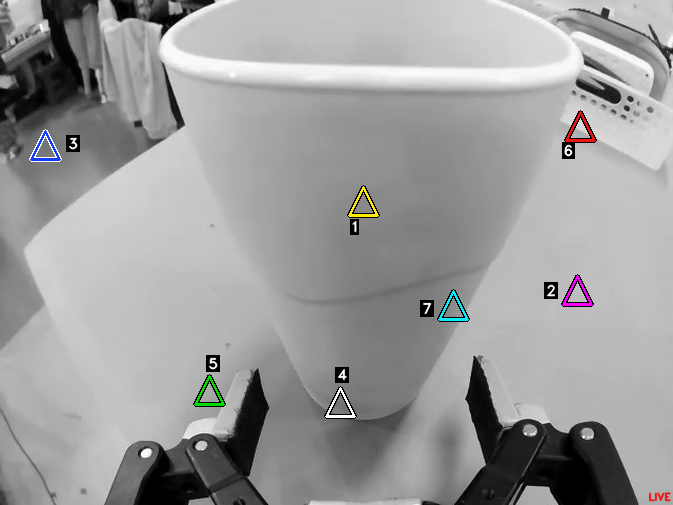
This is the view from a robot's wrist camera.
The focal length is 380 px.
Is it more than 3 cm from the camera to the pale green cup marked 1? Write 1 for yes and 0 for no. 1
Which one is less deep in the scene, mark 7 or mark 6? Mark 7.
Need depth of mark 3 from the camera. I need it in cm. 212.7 cm.
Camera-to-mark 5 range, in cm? 18.0 cm.
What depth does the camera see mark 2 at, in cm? 20.9 cm.
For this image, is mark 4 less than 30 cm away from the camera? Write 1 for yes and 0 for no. 1
